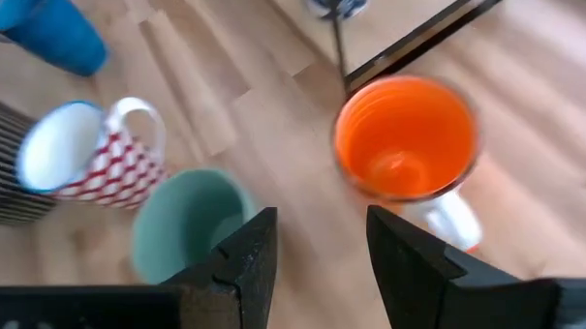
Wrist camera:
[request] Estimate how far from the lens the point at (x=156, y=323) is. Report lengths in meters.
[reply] around 0.036 meters
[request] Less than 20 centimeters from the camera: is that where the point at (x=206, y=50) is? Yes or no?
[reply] no
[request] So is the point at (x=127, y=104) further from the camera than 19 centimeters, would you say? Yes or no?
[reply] yes
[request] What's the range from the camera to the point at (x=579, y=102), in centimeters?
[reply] around 26.9 centimeters
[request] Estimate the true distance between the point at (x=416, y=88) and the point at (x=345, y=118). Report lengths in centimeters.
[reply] around 5.0 centimeters
